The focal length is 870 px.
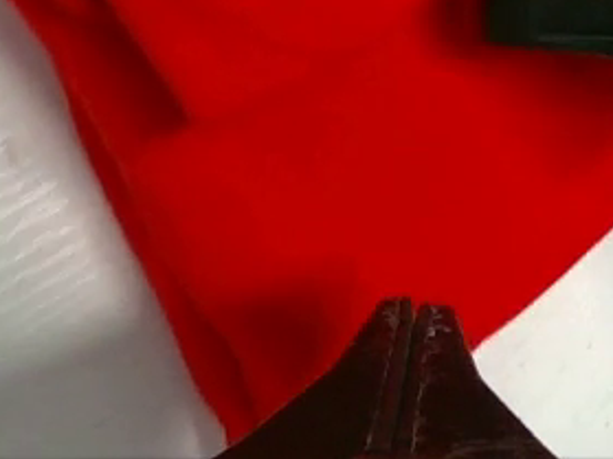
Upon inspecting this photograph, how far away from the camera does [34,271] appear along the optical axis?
18.0 cm

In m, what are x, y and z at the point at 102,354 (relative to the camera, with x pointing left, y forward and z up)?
(0.042, 0.191, -0.026)

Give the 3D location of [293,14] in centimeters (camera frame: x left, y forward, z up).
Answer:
(0.2, 16.7, 4.1)

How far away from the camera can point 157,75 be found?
6.80 inches

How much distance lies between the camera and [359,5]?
0.572 ft

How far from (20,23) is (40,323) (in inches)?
2.31

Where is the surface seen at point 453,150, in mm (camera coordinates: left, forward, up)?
(-36, 207, 19)

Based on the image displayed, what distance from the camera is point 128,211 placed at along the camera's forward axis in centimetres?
18.4

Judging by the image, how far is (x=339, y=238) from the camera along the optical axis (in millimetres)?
197

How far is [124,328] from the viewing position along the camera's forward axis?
19.3cm

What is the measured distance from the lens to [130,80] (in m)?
0.171

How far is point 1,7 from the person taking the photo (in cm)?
16.8

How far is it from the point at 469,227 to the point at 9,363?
107mm

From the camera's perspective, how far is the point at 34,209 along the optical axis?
0.178 metres

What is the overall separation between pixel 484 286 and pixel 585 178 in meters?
0.042

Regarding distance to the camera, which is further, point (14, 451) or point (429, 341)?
point (14, 451)

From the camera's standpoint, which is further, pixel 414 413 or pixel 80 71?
pixel 80 71

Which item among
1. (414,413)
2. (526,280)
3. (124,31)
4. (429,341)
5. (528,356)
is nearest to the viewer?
(414,413)

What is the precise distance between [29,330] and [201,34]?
0.228 feet

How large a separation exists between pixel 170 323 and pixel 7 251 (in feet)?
0.120

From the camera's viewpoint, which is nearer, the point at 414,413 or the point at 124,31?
the point at 414,413

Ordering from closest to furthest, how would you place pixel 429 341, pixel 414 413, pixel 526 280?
pixel 414 413 < pixel 429 341 < pixel 526 280

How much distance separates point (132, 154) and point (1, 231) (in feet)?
0.095
